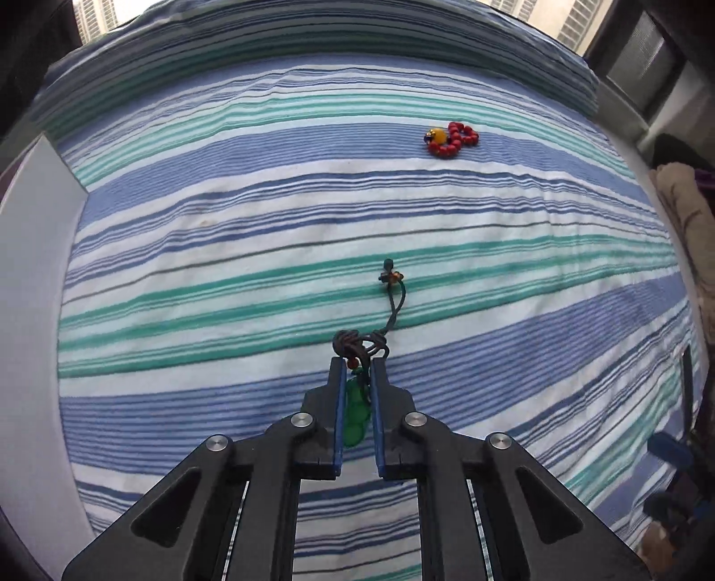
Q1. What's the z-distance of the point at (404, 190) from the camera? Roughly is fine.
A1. 19 cm

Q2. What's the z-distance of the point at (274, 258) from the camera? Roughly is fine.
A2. 16 cm

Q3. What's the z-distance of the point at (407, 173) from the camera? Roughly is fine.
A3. 20 cm

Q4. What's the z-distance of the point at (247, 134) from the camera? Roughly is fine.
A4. 20 cm

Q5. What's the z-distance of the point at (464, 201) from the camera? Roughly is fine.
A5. 19 cm

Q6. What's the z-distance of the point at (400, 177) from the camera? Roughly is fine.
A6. 19 cm

